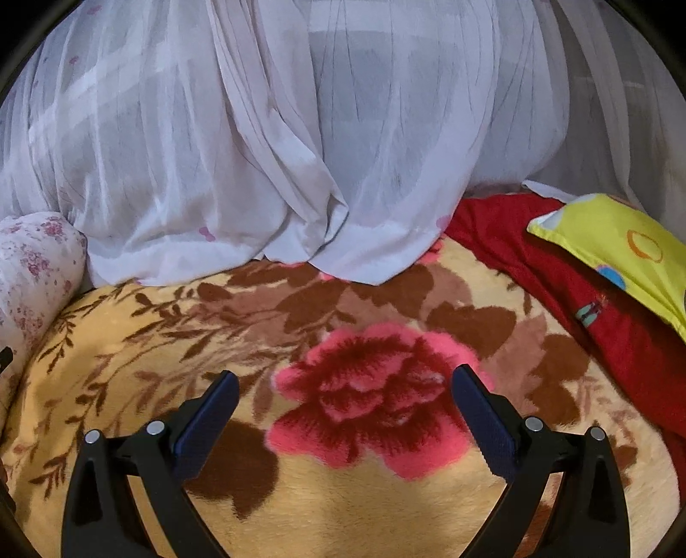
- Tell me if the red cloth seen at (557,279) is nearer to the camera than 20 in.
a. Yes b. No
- a. Yes
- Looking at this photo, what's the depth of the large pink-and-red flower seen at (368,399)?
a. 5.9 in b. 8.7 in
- b. 8.7 in
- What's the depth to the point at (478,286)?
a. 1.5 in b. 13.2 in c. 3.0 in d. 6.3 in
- b. 13.2 in
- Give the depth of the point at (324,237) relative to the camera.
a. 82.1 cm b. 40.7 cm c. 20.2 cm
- b. 40.7 cm
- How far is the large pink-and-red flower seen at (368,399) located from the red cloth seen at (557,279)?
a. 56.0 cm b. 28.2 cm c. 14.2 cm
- b. 28.2 cm
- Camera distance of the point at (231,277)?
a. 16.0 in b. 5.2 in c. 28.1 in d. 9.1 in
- a. 16.0 in
